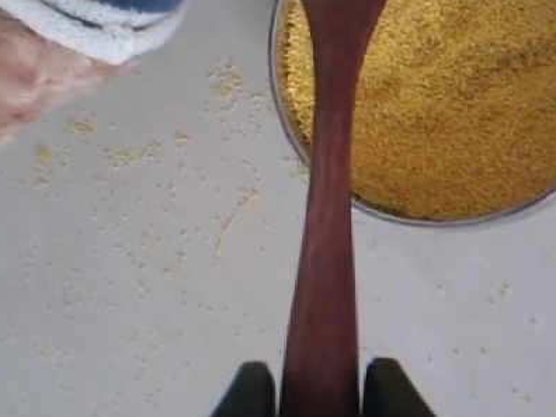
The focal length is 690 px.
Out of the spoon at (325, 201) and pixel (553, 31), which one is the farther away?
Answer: That would be pixel (553, 31).
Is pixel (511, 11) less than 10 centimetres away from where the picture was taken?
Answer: Nope
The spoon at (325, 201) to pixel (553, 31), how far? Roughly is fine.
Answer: I'd say 17 centimetres.
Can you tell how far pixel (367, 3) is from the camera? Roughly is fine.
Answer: Maybe 12 centimetres.
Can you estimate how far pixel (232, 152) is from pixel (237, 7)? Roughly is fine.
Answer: I get 8 centimetres.
